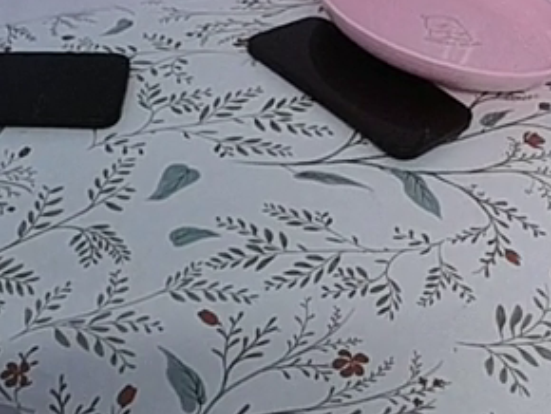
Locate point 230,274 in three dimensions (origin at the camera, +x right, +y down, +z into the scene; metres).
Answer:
(-0.020, 0.031, 0.294)

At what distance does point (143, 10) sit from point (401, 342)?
0.314 m

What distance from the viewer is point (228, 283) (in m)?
0.289

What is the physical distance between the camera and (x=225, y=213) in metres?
0.320

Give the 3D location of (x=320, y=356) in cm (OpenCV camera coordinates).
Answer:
(2.0, 6.2, 26.7)

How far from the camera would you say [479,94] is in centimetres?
40.9

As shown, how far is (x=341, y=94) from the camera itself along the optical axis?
1.271 feet

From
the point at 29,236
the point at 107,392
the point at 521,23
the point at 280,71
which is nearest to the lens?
the point at 107,392

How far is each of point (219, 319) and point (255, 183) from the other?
0.285 feet

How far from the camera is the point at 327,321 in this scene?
0.280 meters

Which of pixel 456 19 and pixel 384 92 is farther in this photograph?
pixel 456 19

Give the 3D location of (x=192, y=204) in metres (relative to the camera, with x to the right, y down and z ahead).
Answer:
(-0.041, -0.001, 0.323)

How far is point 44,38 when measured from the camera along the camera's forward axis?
1.398 feet

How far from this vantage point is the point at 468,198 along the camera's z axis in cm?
34.1

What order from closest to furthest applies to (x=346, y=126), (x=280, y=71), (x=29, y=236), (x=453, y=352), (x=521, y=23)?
1. (x=453, y=352)
2. (x=29, y=236)
3. (x=346, y=126)
4. (x=280, y=71)
5. (x=521, y=23)

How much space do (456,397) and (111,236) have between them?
0.175 meters

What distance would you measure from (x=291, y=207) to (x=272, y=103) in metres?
0.088

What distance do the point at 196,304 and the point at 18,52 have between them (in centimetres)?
23.1

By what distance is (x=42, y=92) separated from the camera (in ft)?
1.213

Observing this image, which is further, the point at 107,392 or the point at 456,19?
the point at 456,19

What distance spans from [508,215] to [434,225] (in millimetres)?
45

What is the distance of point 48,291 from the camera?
0.907 feet

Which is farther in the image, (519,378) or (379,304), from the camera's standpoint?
(379,304)
